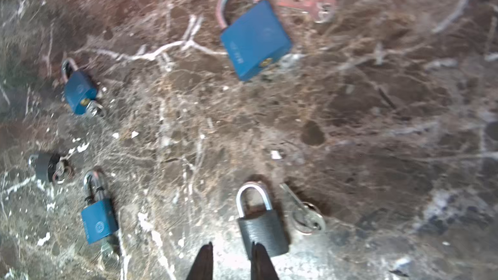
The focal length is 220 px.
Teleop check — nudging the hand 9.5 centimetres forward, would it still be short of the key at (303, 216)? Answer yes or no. No.
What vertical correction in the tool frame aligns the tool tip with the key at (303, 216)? Down: 3.2 centimetres.
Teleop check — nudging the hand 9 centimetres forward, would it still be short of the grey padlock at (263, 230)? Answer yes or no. No.
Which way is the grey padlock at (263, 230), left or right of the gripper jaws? right
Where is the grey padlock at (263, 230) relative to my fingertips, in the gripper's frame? Right: 2.6 centimetres, down: 4.0 centimetres and forward: 4.6 centimetres.
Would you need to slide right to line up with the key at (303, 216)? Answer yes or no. Yes.
